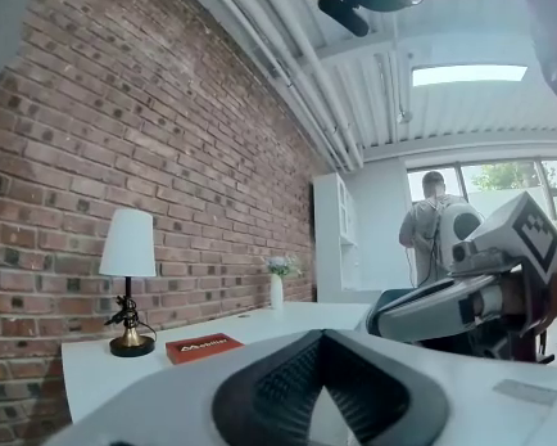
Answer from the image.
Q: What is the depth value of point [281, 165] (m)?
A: 1.599m
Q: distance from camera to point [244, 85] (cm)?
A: 127.1cm
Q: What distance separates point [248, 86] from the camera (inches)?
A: 51.4in
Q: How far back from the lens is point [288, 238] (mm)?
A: 1543mm
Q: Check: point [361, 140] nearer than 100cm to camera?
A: No
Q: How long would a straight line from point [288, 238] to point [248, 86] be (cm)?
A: 119.2cm
